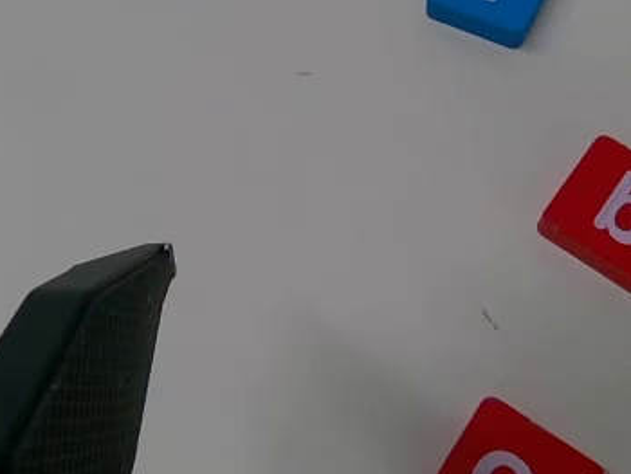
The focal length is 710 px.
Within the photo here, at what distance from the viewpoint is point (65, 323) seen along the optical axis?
0.073 meters

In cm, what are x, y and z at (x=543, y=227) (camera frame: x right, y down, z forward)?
(6.6, -0.3, 20.3)

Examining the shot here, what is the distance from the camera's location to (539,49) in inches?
9.22

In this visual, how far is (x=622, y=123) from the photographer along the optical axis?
0.221 metres

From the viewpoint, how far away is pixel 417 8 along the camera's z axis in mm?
245

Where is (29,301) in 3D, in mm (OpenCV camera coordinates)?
(-31, 7, 78)

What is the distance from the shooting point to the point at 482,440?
17.4 centimetres

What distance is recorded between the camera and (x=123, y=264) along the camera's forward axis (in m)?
0.093

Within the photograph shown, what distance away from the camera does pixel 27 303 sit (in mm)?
78

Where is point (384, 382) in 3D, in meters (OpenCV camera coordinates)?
(0.019, 0.040, 0.195)

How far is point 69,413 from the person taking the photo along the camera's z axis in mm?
69

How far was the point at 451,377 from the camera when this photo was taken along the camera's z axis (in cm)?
19.5

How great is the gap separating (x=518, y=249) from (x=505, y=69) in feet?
0.211

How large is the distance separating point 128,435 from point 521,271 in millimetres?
147
